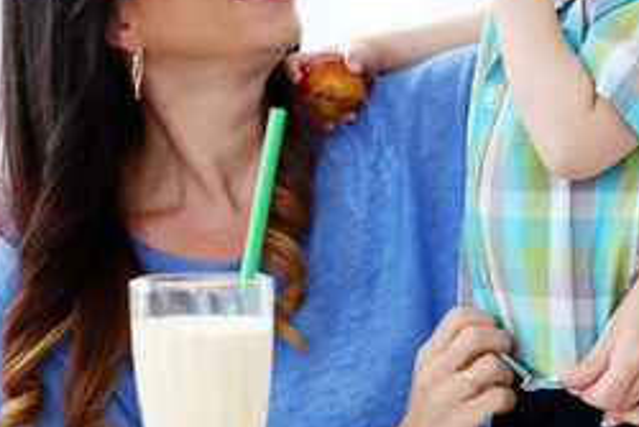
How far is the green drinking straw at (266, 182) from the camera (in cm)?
187.9
